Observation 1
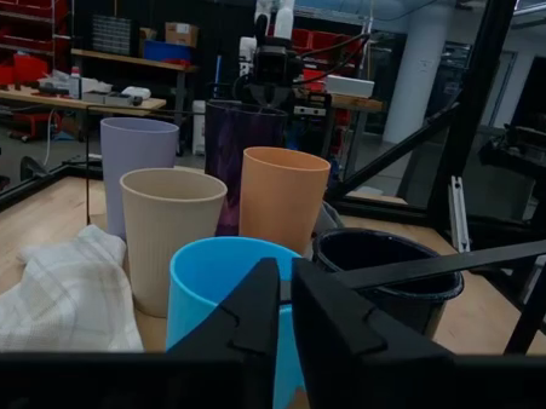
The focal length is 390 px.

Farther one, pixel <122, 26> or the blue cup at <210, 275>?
pixel <122, 26>
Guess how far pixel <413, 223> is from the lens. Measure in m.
0.81m
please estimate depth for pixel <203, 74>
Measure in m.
4.82m
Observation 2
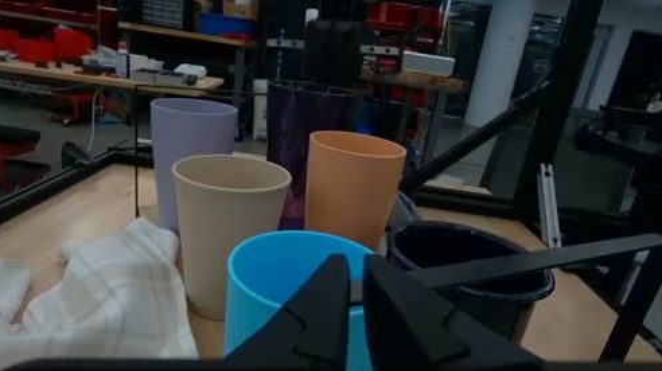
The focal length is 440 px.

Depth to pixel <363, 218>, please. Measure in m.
0.33m
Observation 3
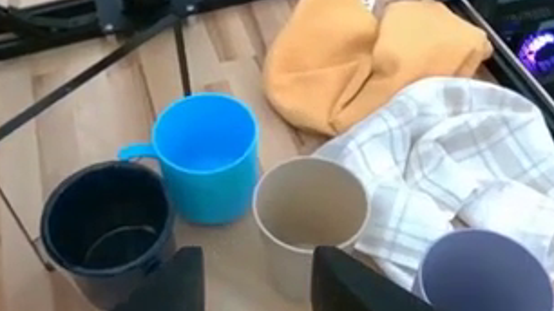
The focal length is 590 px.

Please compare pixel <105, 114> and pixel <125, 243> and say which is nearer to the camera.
pixel <125, 243>
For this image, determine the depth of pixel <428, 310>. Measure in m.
0.08m
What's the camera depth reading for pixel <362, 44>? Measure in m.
0.70m
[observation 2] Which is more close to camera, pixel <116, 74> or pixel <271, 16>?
pixel <116, 74>
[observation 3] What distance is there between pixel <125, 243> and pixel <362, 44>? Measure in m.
0.36m
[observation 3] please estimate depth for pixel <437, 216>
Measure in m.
0.51m
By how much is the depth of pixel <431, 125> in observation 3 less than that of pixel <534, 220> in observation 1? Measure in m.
0.25m
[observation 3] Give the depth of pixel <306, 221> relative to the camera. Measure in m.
0.47m
